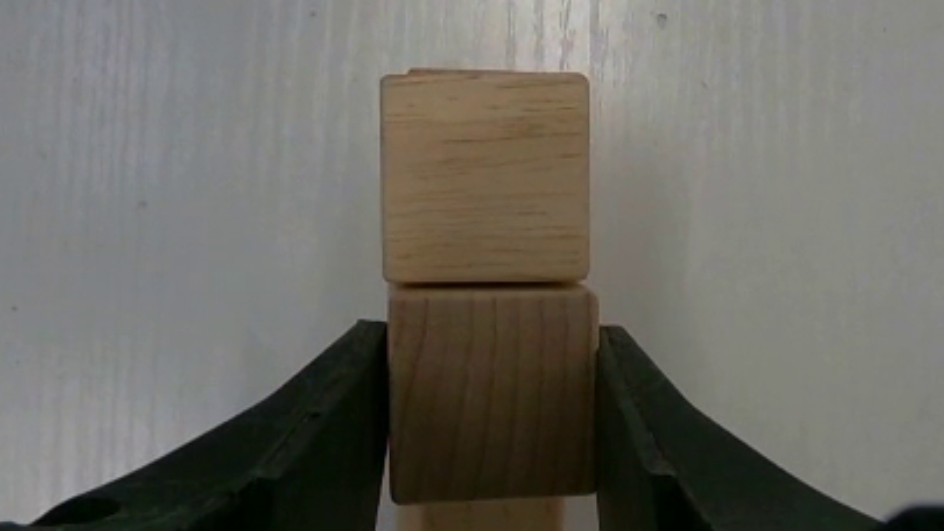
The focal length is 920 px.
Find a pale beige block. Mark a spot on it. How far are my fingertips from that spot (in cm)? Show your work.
Where the fingertips would meet: pixel (490, 346), depth ≈ 14.9 cm
Pale beige block: pixel (483, 147), depth ≈ 12.8 cm
Ahead = object depth − fingertip depth = 12.8 − 14.9 = -2.1 cm
Right of the fingertips ≈ 0.0 cm
Down from the fingertips ≈ -3.0 cm
Total distance = √(ahead² + right² + down²) = √((-2.1)² + 0.0² + (-3.0)²) = 3.7 cm
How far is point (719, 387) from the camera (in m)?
0.175
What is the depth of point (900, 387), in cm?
17.5
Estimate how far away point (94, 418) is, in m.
0.175
